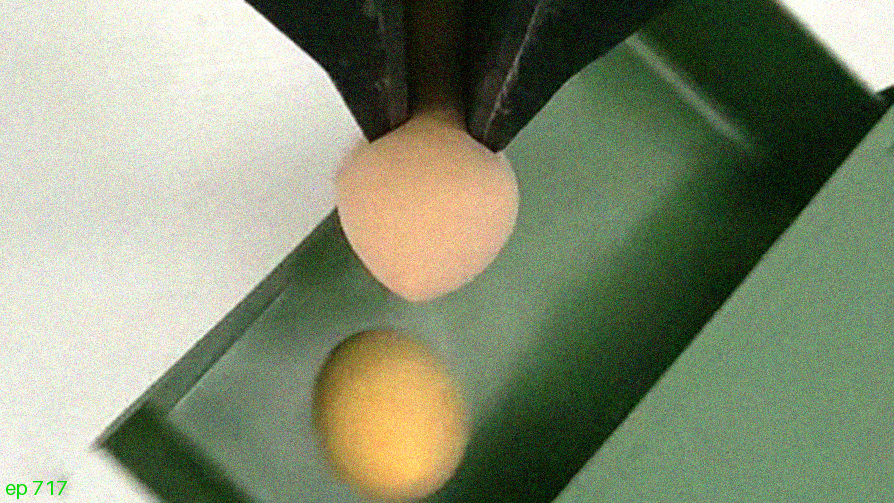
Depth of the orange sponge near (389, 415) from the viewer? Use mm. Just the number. 221
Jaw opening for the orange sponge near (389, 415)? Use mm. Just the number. 38
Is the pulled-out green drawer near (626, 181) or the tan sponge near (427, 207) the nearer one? tan sponge
